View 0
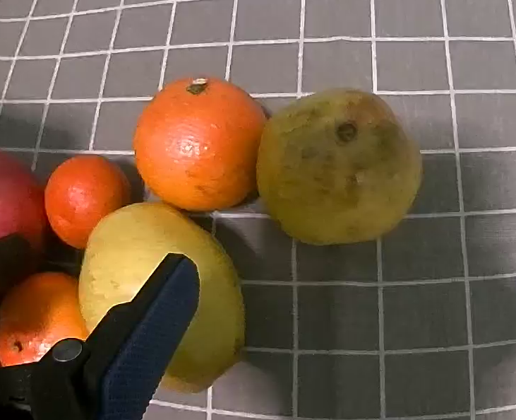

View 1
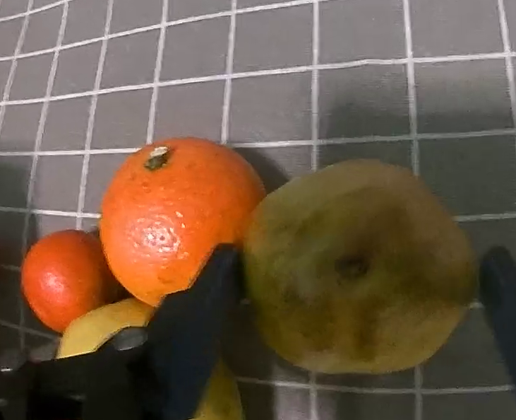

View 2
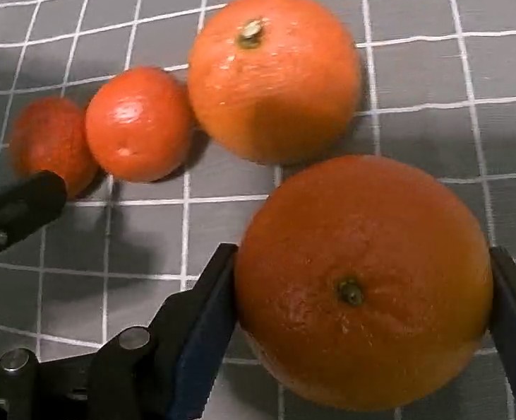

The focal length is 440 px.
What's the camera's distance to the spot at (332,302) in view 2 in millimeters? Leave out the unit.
84
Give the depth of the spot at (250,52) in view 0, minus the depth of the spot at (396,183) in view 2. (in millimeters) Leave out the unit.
139
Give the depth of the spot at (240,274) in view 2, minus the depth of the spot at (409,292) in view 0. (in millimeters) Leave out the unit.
-88
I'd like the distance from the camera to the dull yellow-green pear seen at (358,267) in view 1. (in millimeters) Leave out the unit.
89
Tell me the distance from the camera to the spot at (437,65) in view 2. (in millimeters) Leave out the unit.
160
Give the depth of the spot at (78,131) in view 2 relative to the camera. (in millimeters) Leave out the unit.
172
